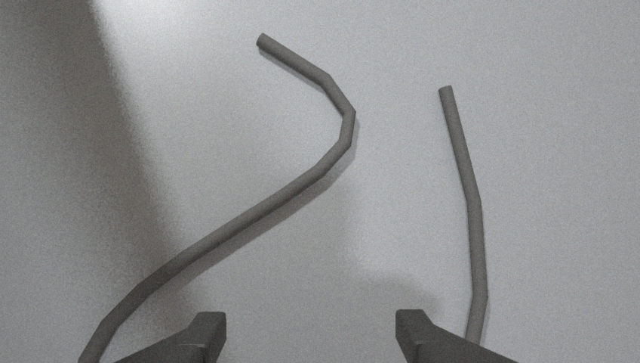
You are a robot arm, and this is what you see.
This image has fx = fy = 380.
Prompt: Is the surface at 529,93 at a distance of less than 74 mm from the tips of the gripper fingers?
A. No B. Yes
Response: A

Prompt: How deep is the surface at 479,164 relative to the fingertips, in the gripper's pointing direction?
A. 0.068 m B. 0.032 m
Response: A

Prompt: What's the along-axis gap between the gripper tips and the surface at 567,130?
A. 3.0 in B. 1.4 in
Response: A

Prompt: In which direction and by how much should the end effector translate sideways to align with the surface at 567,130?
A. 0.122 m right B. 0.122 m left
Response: A

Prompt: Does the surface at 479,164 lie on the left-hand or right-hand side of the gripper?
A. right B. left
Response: A

